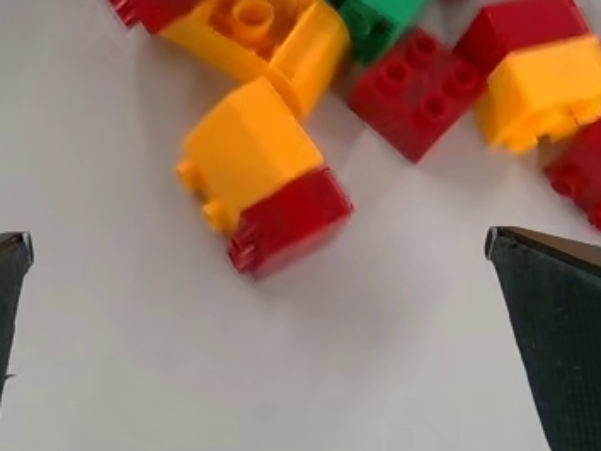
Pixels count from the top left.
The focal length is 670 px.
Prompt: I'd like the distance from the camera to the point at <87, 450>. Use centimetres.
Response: It's roughly 17.7 cm from the lens.

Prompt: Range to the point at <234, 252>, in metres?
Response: I'd estimate 0.183 m.

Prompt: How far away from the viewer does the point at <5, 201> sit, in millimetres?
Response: Close to 188 mm.

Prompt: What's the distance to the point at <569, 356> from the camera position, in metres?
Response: 0.087 m, roughly.

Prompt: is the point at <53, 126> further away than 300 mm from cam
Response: no

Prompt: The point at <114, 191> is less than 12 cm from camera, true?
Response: no

